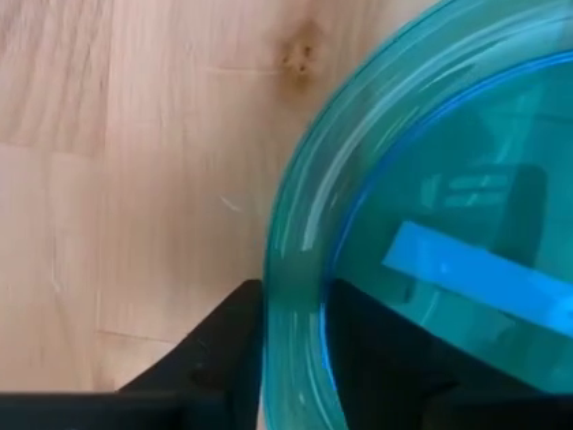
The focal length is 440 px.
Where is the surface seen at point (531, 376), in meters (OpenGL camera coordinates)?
(0.059, -0.039, -0.110)

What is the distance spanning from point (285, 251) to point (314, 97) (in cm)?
3.5

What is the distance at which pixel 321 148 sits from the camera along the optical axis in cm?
9.7

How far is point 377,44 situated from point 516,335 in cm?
7.4

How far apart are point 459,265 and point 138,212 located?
0.07 meters

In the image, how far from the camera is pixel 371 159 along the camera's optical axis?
98mm

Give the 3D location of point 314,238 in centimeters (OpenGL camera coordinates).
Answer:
(0.6, -0.5, -10.1)

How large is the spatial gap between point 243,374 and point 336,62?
0.211ft

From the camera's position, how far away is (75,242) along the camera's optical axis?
10.0 centimetres

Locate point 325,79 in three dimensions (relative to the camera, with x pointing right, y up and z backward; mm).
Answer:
(8, 28, -94)

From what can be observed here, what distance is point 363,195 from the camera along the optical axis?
100 millimetres

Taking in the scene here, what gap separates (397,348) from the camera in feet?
0.23

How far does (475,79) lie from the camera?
3.72 inches

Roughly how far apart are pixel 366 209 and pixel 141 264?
0.05m

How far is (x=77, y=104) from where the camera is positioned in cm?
9.2

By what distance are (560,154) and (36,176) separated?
0.12 metres

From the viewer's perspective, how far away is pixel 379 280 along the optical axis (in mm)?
104

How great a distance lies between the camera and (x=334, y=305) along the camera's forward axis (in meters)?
0.09
